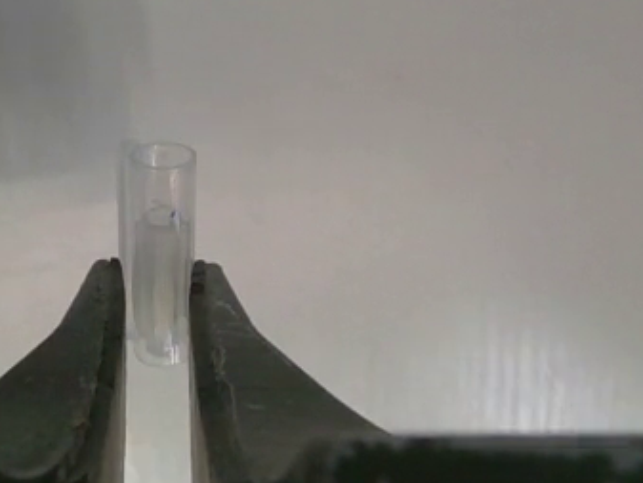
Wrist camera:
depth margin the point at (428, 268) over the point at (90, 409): 134 millimetres
